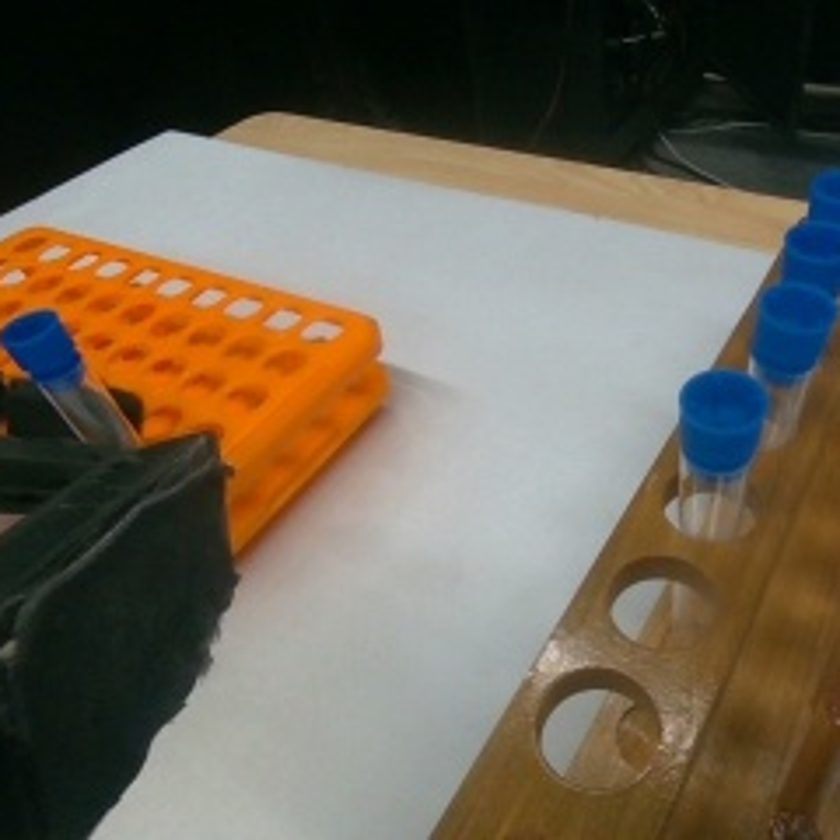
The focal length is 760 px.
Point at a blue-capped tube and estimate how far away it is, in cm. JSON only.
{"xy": [33, 337], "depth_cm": 20.2}
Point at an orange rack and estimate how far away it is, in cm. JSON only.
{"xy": [246, 358], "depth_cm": 30.9}
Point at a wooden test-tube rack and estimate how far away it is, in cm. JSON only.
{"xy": [764, 747], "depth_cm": 20.3}
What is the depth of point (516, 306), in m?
0.390
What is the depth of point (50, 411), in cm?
23.8
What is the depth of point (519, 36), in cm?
147.9
